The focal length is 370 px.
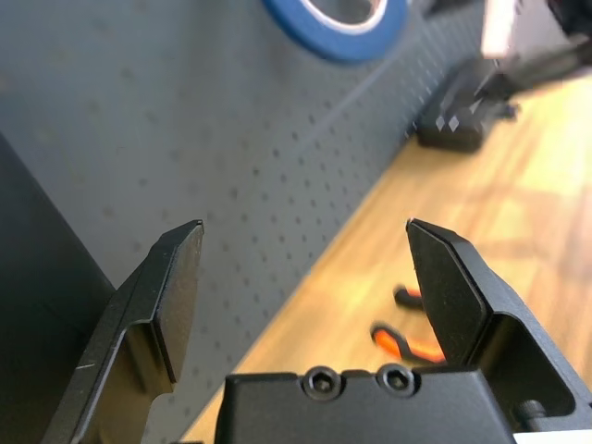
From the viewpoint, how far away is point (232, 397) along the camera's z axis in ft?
0.199

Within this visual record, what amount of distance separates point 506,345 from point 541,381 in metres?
0.011

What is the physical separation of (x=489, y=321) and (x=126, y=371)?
8.0cm

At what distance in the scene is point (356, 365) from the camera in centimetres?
29.0

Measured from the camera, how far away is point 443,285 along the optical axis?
0.104m

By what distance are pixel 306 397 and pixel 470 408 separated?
0.086 feet

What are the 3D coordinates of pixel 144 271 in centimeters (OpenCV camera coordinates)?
(-3.8, 1.2, 9.3)

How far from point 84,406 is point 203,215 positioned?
192mm

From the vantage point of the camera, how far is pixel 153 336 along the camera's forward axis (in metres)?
0.082

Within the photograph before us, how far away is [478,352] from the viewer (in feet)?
0.293

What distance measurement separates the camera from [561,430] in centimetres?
6.1

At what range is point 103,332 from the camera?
0.250 feet

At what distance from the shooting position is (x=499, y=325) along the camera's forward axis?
8.3 cm

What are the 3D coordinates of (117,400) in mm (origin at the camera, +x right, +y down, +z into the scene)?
(-35, 35, 71)

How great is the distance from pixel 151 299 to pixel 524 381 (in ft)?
0.277

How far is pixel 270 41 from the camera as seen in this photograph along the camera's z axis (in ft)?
0.879

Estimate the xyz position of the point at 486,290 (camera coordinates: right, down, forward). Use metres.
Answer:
(0.045, 0.016, 0.086)
